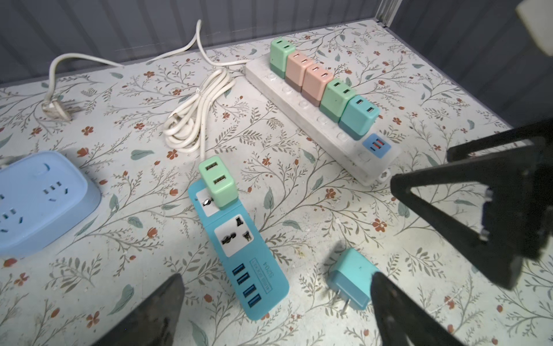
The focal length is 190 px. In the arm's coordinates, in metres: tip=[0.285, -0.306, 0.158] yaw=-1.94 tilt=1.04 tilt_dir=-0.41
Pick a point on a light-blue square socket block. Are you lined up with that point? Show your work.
Light-blue square socket block: at (350, 278)
Going straight down, the gripper lands at: (266, 296)
Gap right in the image ≈ 0.090 m
Gap up in the image ≈ 0.014 m
Image right, in the arm's axes = (cos(yaw), sin(yaw)) = (cos(-1.94), sin(-1.94)) = (-0.361, -0.933)
Image up, in the arm's axes = (-sin(yaw), cos(yaw)) = (0.933, -0.361)
Move = gap right × image right + gap up × image up = 0.090 × (-0.361, -0.933) + 0.014 × (0.933, -0.361) = (-0.019, -0.089) m
New position = tip + move = (0.285, -0.306) + (-0.019, -0.089) = (0.266, -0.395) m
Length of the move = √((-0.019)² + (-0.089)²) = 0.091 m
Lined up (within 0.02 m)? 0.091 ≥ 0.02, so no
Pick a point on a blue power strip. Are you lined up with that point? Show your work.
Blue power strip: at (254, 272)
Going straight down, the gripper lands at: (266, 296)
Gap right in the image ≈ -0.013 m
Gap up in the image ≈ 0.020 m
Image right, in the arm's axes = (cos(yaw), sin(yaw)) = (cos(-1.94), sin(-1.94)) = (-0.361, -0.933)
Image up, in the arm's axes = (-sin(yaw), cos(yaw)) = (0.933, -0.361)
Move = gap right × image right + gap up × image up = -0.013 × (-0.361, -0.933) + 0.020 × (0.933, -0.361) = (0.023, 0.005) m
New position = tip + move = (0.285, -0.306) + (0.023, 0.005) = (0.308, -0.301) m
Length of the move = √(0.023² + 0.005²) = 0.024 m
Lined up (within 0.02 m)? 0.024 ≥ 0.02, so no
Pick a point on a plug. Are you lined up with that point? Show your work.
Plug: at (217, 179)
Going straight down, the gripper lands at: (266, 296)
Gap right in the image ≈ -0.053 m
Gap up in the image ≈ 0.094 m
Image right, in the arm's axes = (cos(yaw), sin(yaw)) = (cos(-1.94), sin(-1.94)) = (-0.361, -0.933)
Image up, in the arm's axes = (-sin(yaw), cos(yaw)) = (0.933, -0.361)
Move = gap right × image right + gap up × image up = -0.053 × (-0.361, -0.933) + 0.094 × (0.933, -0.361) = (0.107, 0.016) m
New position = tip + move = (0.285, -0.306) + (0.107, 0.016) = (0.392, -0.290) m
Length of the move = √(0.107² + 0.016²) = 0.108 m
Lined up (within 0.02 m)? 0.108 ≥ 0.02, so no
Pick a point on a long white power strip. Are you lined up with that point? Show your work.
Long white power strip: at (365, 162)
Going straight down, the gripper lands at: (266, 296)
Gap right in the image ≈ 0.139 m
Gap up in the image ≈ 0.153 m
Image right, in the arm's axes = (cos(yaw), sin(yaw)) = (cos(-1.94), sin(-1.94)) = (-0.361, -0.933)
Image up, in the arm's axes = (-sin(yaw), cos(yaw)) = (0.933, -0.361)
Move = gap right × image right + gap up × image up = 0.139 × (-0.361, -0.933) + 0.153 × (0.933, -0.361) = (0.093, -0.185) m
New position = tip + move = (0.285, -0.306) + (0.093, -0.185) = (0.378, -0.491) m
Length of the move = √(0.093² + (-0.185)²) = 0.207 m
Lined up (within 0.02 m)? 0.207 ≥ 0.02, so no
